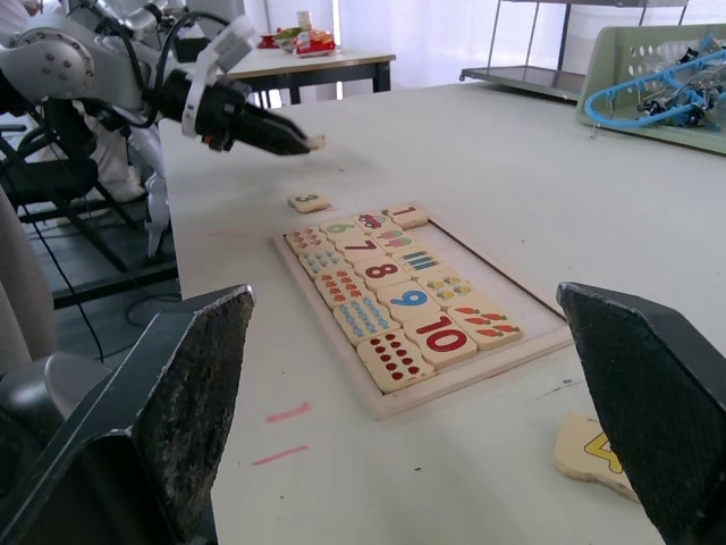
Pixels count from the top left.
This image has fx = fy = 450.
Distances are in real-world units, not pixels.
- pixel 332,372 → pixel 217,85 length: 0.314 m.
- lens-to-pixel 613,120 distance: 0.506 m.
- depth to pixel 398,262: 0.301 m.
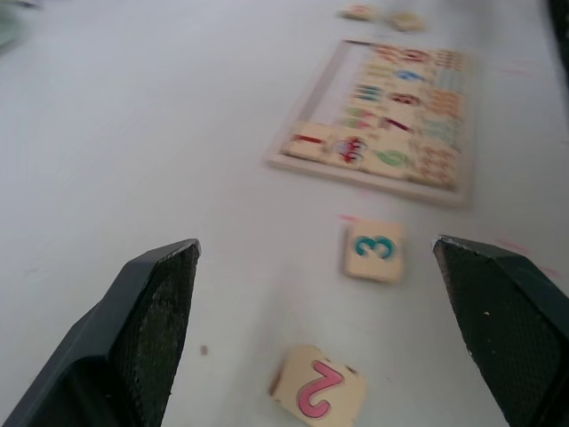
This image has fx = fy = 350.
- pixel 324,370 → pixel 547,413 length: 0.099 m.
- lens-to-pixel 140,342 distance: 0.063 m.
- depth to pixel 547,413: 0.061 m.
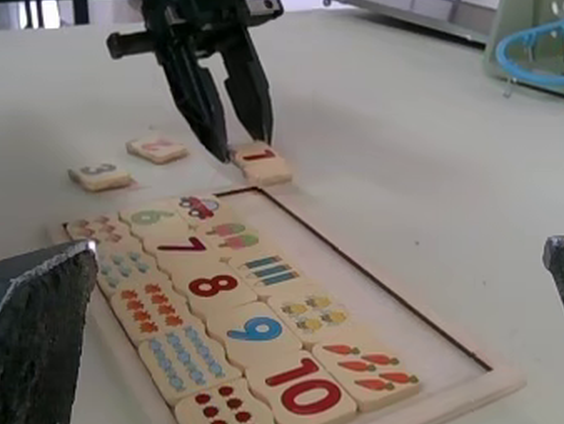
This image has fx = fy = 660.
- pixel 242,169 → pixel 392,363 length: 0.184 m.
- lens-to-pixel 456,251 distance: 0.326 m.
- depth to pixel 559,32: 0.600 m.
